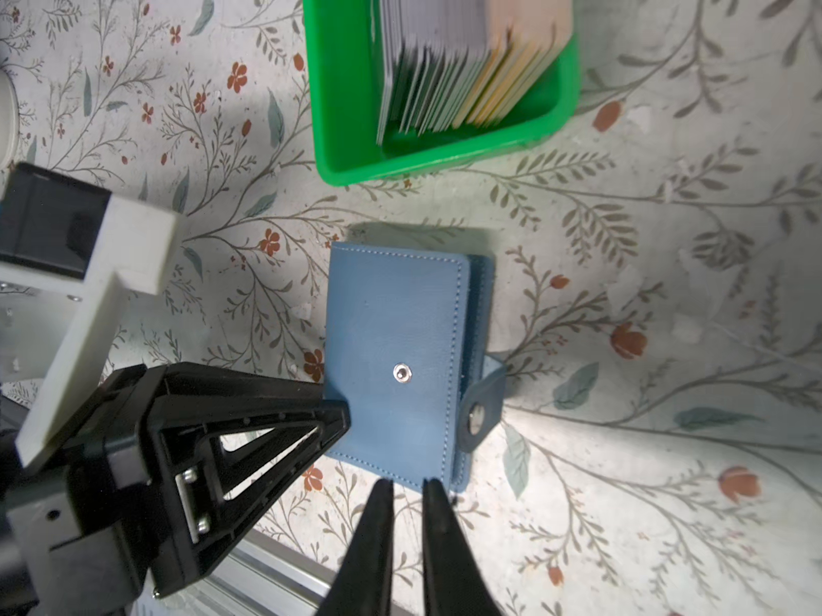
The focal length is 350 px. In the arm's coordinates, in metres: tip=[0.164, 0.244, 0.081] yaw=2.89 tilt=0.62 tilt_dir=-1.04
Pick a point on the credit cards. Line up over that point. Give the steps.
Credit cards: at (440, 70)
Where the gripper would land: (477, 409)
Error right in the picture: about 0.000 m
Error up in the picture: about 0.121 m
Picture right, in the arm's axes = (cos(yaw), sin(yaw)) = (cos(2.89), sin(2.89)) = (-0.969, 0.249)
Picture up, in the arm's axes = (-sin(yaw), cos(yaw)) = (-0.249, -0.969)
Move = error right * picture right + error up * picture up = 0.000 * (-0.969, 0.249) + 0.121 * (-0.249, -0.969) = (-0.030, -0.117) m
New position = tip + move = (0.164, 0.244) + (-0.030, -0.117) = (0.134, 0.127) m
Distance to move = sqrt((-0.030)^2 + (-0.117)^2) = 0.121 m
Lined up to begin with (within 0.02 m)? 0.121 >= 0.02, so no
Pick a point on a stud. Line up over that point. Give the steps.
Stud: at (402, 372)
Where the gripper would land: (477, 409)
Error right in the picture: about -0.029 m
Error up in the picture: about 0.017 m
Picture right, in the arm's axes = (cos(yaw), sin(yaw)) = (cos(2.89), sin(2.89)) = (-0.969, 0.249)
Picture up, in the arm's axes = (-sin(yaw), cos(yaw)) = (-0.249, -0.969)
Move = error right * picture right + error up * picture up = -0.029 * (-0.969, 0.249) + 0.017 * (-0.249, -0.969) = (0.024, -0.024) m
New position = tip + move = (0.164, 0.244) + (0.024, -0.024) = (0.188, 0.220) m
Distance to move = sqrt(0.024^2 + (-0.024)^2) = 0.034 m
Lined up to begin with (within 0.02 m)? 0.034 >= 0.02, so no
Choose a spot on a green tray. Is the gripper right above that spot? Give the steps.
Green tray: at (339, 134)
Where the gripper would land: (477, 409)
Error right in the picture: about -0.049 m
Error up in the picture: about 0.112 m
Picture right, in the arm's axes = (cos(yaw), sin(yaw)) = (cos(2.89), sin(2.89)) = (-0.969, 0.249)
Picture up, in the arm's axes = (-sin(yaw), cos(yaw)) = (-0.249, -0.969)
Move = error right * picture right + error up * picture up = -0.049 * (-0.969, 0.249) + 0.112 * (-0.249, -0.969) = (0.020, -0.121) m
New position = tip + move = (0.164, 0.244) + (0.020, -0.121) = (0.184, 0.123) m
Distance to move = sqrt(0.020^2 + (-0.121)^2) = 0.123 m
Lined up (within 0.02 m)? 0.123 >= 0.02, so no
